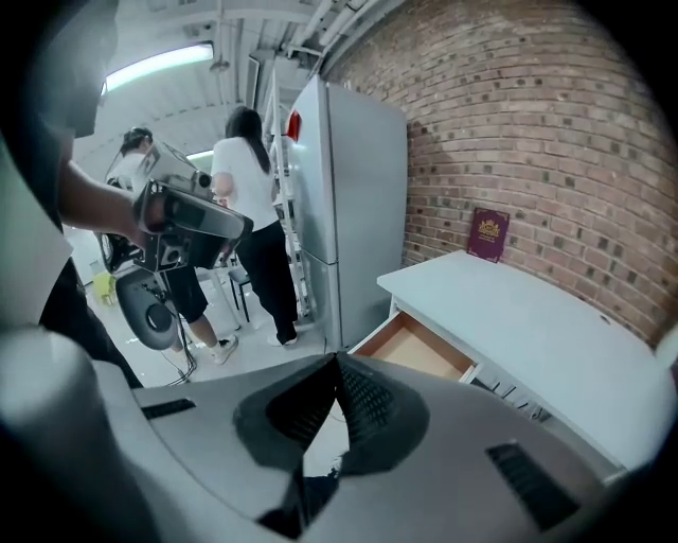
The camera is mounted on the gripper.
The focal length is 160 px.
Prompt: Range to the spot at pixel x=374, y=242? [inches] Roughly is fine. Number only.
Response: 34

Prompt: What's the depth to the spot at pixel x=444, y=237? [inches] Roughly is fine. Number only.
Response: 31

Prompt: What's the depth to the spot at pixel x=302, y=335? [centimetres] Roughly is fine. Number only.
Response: 125

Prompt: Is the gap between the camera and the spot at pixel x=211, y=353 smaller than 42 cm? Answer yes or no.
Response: No.

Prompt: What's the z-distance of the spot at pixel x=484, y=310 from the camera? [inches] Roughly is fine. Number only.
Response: 12

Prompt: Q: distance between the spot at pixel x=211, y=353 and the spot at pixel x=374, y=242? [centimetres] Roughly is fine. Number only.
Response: 135

